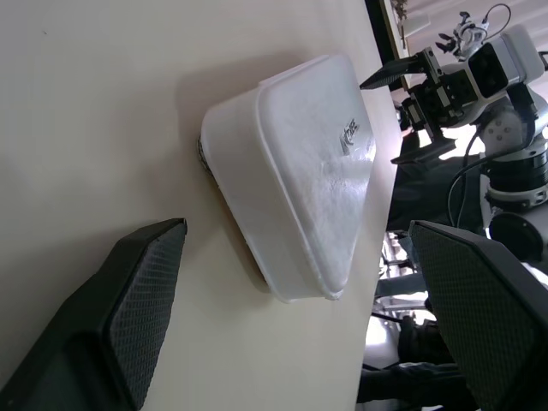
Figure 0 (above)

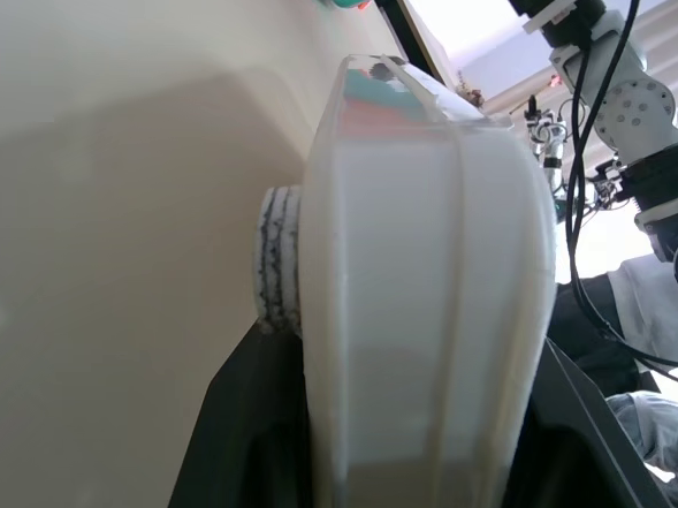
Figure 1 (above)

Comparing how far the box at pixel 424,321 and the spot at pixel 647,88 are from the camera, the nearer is the box at pixel 424,321.
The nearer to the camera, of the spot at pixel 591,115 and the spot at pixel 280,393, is the spot at pixel 280,393.
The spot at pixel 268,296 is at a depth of 66 millimeters.
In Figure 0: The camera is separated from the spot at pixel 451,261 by 80 millimeters.
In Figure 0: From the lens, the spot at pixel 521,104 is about 305 millimeters away.
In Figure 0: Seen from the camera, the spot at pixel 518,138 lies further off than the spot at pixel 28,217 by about 247 millimeters.
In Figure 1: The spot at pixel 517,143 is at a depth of 60 millimeters.
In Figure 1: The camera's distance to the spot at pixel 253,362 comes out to 70 millimeters.
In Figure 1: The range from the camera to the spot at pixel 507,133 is 61 millimeters.
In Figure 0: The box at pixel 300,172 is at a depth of 111 millimeters.
